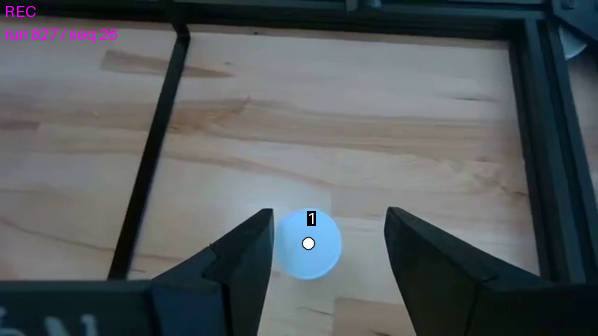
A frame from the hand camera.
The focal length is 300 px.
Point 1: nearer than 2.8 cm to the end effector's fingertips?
yes

